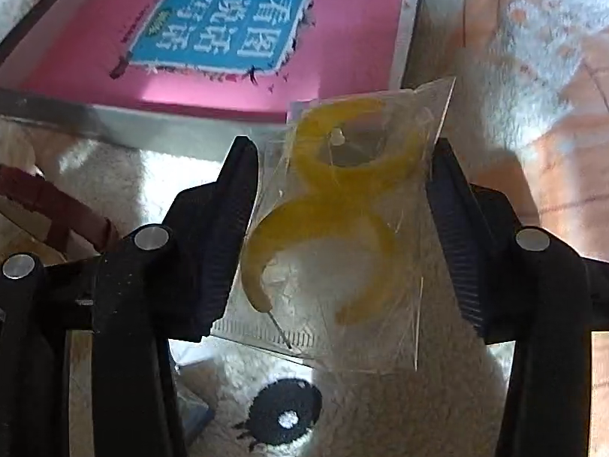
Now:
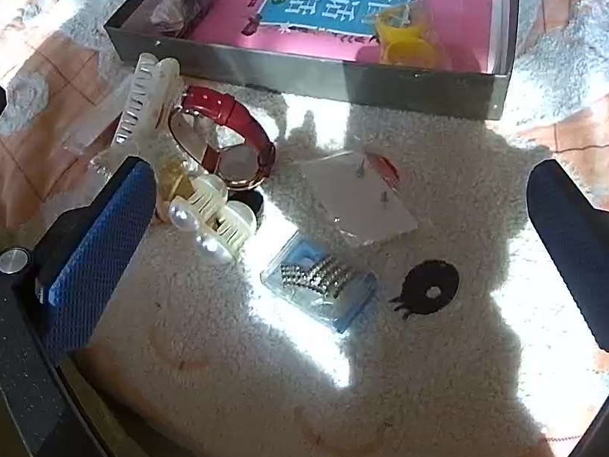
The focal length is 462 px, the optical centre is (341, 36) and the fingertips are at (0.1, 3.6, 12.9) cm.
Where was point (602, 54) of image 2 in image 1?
[539, 76]
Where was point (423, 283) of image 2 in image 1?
[274, 408]
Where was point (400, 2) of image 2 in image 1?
[285, 25]
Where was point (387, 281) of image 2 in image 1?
[230, 402]
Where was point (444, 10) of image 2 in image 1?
[339, 30]
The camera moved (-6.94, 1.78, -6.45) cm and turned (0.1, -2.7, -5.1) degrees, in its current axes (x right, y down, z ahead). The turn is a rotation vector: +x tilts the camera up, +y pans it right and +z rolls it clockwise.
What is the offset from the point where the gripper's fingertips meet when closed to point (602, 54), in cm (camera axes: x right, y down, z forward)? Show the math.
In image 1: (539, 76)
Lens distortion: too large to triangulate
Depth by eye: about 28.3 cm
Right of the camera: about 18.1 cm
Down from the camera: about 1.3 cm
From the fingertips = (right, down, depth) - fingertips = (18.1, 1.3, 28.3) - (0.1, 3.6, 12.9) = (18.0, -2.3, 15.4) cm
Would the fingertips close on that exact spot? no
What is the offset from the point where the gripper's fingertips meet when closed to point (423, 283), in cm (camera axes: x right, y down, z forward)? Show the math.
In image 1: (274, 408)
Lens distortion: too large to triangulate
Depth by eye: about 19.5 cm
Right of the camera: about 3.9 cm
Down from the camera: about 11.8 cm
From the fingertips = (right, down, depth) - fingertips = (3.9, 11.8, 19.5) - (0.1, 3.6, 12.9) = (3.8, 8.2, 6.6) cm
Would the fingertips close on that exact spot? no
